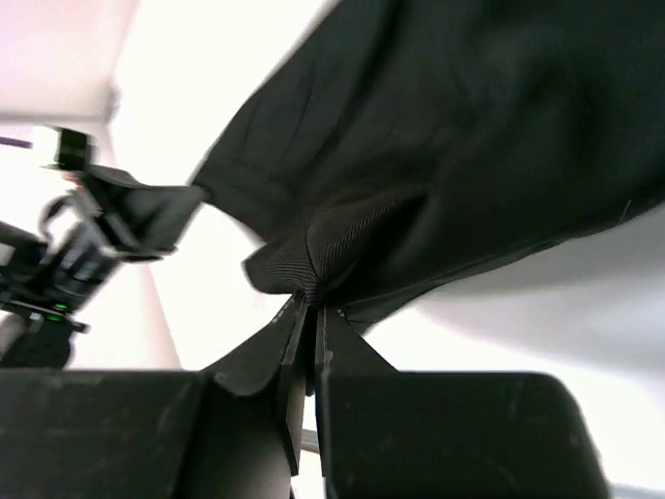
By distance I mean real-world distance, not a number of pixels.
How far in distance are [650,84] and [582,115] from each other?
0.03m

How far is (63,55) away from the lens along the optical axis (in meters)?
0.74

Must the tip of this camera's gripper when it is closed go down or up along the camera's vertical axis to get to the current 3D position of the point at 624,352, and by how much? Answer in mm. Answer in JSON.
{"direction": "down", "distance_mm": 45}

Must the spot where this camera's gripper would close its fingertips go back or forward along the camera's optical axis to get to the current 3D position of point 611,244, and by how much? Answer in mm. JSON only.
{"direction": "forward", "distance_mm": 93}

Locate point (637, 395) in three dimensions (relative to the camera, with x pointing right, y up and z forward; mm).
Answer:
(189, -87, 248)

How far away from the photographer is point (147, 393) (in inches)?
1.29

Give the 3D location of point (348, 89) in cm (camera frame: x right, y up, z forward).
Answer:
(1.4, 14.3, 34.8)

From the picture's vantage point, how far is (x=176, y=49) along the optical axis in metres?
0.64

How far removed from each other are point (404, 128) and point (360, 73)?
0.07 m

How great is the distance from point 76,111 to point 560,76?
0.99 m

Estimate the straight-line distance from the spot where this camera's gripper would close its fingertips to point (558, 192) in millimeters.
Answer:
167

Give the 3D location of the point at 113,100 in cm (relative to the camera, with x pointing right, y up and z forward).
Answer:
(-49.7, 35.1, 90.6)

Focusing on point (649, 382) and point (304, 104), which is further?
point (304, 104)

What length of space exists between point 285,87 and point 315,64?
0.04 m

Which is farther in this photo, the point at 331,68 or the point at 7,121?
the point at 7,121

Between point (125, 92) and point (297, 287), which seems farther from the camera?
point (125, 92)

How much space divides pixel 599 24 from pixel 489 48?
60mm

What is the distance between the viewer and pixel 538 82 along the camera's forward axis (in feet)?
0.76

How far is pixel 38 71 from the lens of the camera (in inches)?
29.76

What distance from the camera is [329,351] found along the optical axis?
0.289ft

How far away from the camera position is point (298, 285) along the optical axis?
0.485ft

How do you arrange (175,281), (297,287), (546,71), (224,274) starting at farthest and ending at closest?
(175,281), (224,274), (546,71), (297,287)

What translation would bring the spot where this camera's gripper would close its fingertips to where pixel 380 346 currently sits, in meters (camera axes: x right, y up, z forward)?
(0.055, -0.076, 0.260)

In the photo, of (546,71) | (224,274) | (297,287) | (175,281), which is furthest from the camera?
(175,281)

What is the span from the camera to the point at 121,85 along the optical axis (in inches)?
33.98

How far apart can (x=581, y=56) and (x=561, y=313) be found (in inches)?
6.26

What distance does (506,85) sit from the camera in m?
0.24
